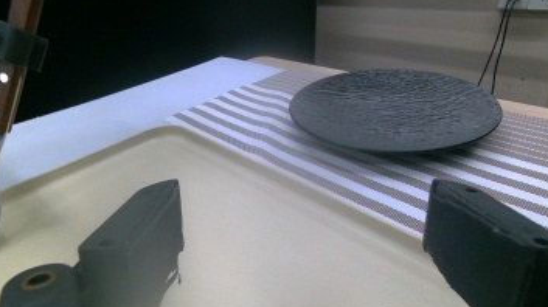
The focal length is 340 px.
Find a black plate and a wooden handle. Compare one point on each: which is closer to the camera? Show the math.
Black plate: pixel (407, 112), depth ≈ 35.9 cm
Wooden handle: pixel (25, 24), depth ≈ 21.2 cm
Comparison: 21.2 < 35.9
Closer to the camera: wooden handle
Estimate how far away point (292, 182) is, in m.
0.273
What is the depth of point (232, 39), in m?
1.050
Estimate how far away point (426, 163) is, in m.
0.294
